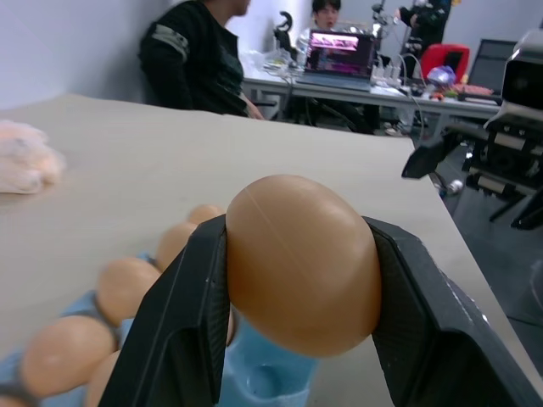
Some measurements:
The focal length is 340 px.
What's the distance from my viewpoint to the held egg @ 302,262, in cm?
~7.8 centimeters.
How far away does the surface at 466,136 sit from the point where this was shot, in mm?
~269 millimeters.
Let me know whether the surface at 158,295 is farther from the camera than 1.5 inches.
Yes.
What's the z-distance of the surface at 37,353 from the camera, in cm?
~15.6 centimeters.
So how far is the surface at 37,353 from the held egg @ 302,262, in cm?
~15.3 centimeters.
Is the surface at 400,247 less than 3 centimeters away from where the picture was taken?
No.
